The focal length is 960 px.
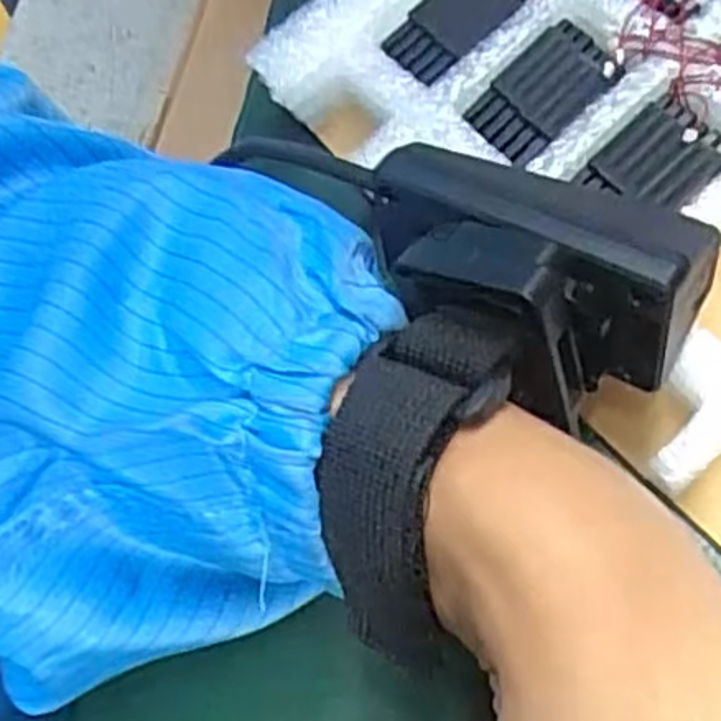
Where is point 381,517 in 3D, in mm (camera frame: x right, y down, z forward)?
(4, 27, 168)

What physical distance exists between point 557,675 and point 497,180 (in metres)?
0.097

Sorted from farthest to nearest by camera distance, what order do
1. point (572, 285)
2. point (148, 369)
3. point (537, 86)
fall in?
point (537, 86) > point (148, 369) > point (572, 285)

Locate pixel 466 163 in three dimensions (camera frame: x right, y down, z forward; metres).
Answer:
(0.022, -0.041, 0.199)

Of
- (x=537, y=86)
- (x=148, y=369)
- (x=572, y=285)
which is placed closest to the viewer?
(x=572, y=285)

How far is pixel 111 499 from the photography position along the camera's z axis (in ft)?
0.661

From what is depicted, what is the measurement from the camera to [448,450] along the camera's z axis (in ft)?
0.534

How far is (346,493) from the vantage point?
170 mm

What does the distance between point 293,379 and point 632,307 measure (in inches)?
2.52

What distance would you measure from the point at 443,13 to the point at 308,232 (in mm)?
85

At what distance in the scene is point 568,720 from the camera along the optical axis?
0.464 ft

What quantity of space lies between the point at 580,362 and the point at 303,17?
133 mm

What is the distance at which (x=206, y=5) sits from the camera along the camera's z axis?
99.0 cm

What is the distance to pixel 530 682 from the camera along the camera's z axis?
14.7cm

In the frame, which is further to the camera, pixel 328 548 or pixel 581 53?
pixel 581 53

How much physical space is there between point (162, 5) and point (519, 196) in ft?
4.611

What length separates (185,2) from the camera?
4.675 ft

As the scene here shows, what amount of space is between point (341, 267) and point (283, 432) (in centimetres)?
3.9

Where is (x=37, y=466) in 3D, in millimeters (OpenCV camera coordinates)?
(-61, 20, 193)

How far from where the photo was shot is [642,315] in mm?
175

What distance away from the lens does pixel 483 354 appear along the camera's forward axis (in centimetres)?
17.2
